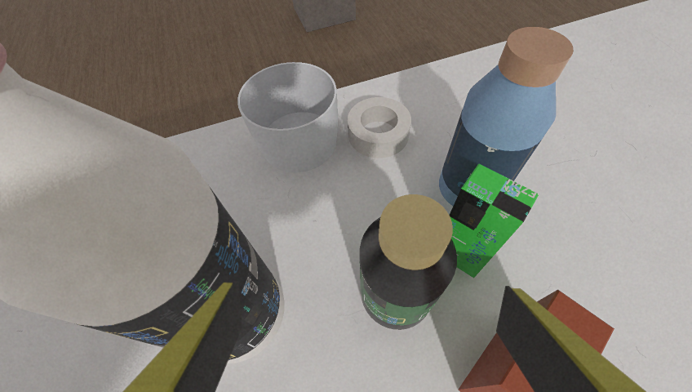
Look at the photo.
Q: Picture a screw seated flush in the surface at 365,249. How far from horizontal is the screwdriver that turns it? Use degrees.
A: 29°
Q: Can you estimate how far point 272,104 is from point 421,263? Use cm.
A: 21.5cm
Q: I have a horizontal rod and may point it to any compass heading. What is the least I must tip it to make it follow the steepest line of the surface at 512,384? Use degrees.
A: 0°
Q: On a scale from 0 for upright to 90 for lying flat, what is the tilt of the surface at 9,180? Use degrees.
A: 25°
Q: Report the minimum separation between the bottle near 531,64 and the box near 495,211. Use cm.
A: 2.3cm
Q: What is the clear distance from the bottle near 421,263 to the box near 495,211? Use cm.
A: 1.6cm
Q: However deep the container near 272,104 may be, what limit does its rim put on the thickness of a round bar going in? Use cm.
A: 7.2cm
